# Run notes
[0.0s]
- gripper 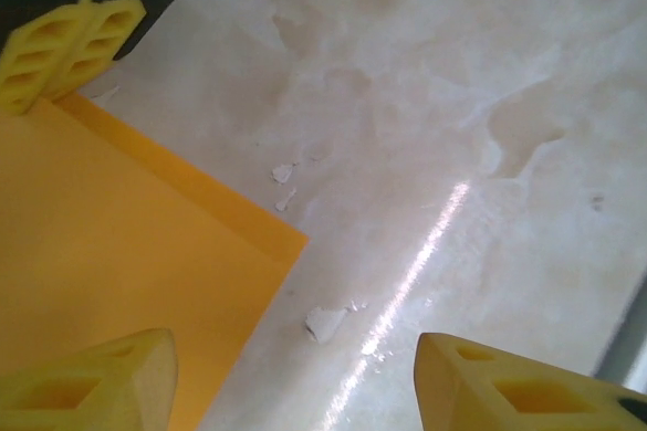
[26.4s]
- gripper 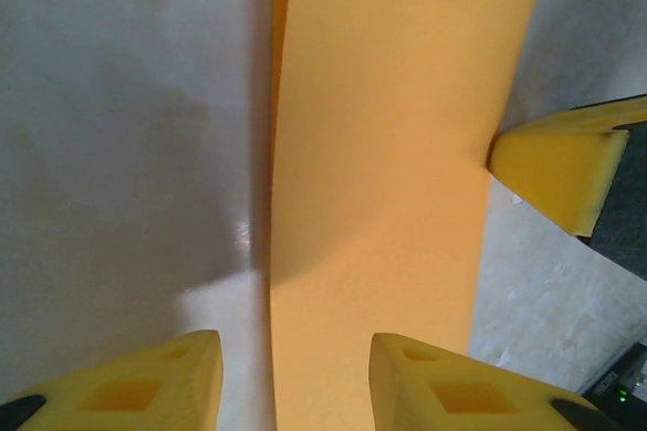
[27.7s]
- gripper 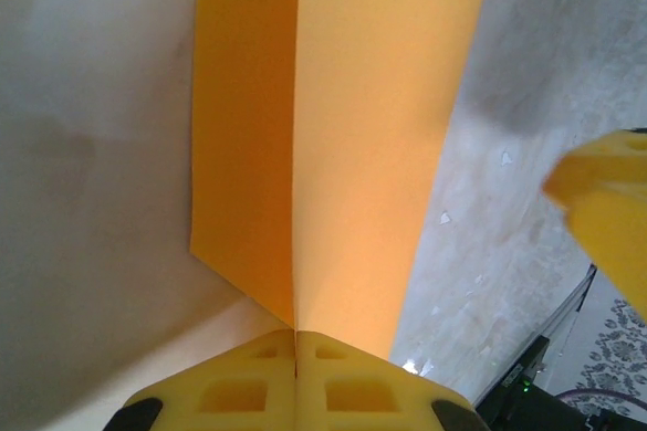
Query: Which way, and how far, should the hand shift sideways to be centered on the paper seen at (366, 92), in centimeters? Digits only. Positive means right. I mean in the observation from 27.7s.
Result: +1.7
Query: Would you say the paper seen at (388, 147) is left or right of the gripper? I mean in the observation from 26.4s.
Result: right
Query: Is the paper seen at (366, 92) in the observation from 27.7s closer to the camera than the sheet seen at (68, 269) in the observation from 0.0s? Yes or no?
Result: Yes
